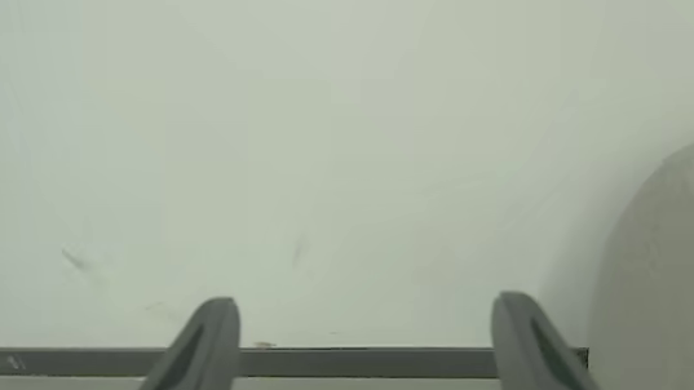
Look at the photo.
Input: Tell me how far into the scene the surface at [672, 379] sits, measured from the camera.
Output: Its depth is about 34.9 centimeters.
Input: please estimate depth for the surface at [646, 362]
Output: The surface at [646, 362] sits about 38.9 centimeters away.
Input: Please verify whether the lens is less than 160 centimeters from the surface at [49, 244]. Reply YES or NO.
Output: YES
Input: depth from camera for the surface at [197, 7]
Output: Estimated at 52.9 centimeters.
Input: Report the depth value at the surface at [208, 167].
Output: 60.2 centimeters or so.
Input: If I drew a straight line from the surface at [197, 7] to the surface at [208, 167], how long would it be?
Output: It's about 14.3 centimeters.
